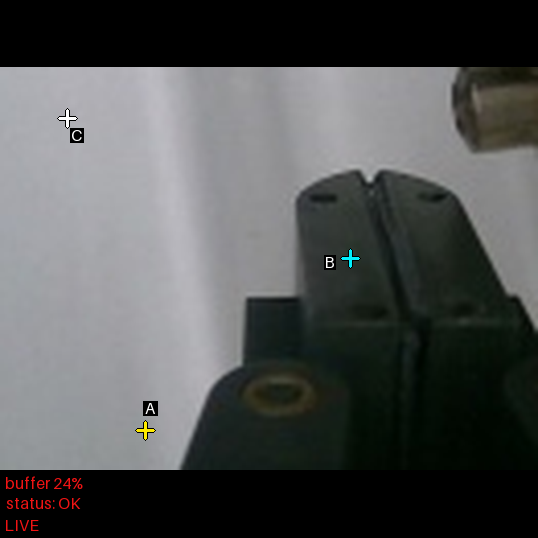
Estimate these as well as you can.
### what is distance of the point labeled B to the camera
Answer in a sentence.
Its depth is about 8.8 cm.

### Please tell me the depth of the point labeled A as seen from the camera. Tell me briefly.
Close to 18.0 cm.

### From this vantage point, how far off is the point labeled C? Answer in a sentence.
I'd say 18.2 cm.

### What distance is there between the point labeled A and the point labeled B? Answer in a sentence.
It comes to 10.3 cm.

